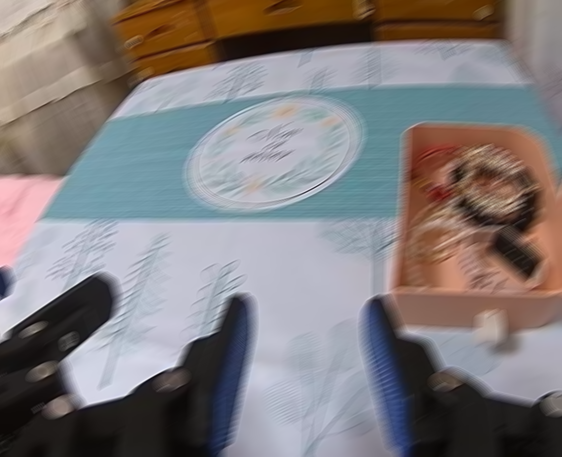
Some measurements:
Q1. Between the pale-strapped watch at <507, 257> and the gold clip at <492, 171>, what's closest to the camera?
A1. The pale-strapped watch is nearer.

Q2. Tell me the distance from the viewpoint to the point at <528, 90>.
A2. Roughly 39.0 centimeters from the viewpoint.

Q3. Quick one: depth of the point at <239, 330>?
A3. Depth: 10.6 centimeters.

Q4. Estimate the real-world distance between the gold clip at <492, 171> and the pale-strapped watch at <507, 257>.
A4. Looks like 8.9 centimeters.

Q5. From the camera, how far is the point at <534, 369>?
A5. Roughly 19.9 centimeters.

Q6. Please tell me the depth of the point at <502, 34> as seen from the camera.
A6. Roughly 78.5 centimeters.

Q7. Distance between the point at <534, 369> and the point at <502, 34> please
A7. 94.3 centimeters or so.

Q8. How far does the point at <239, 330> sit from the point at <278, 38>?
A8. About 107.8 centimeters apart.

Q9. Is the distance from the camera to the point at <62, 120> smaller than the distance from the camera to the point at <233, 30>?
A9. no

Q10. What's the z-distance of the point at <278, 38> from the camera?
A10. The point at <278, 38> sits about 101.2 centimeters away.

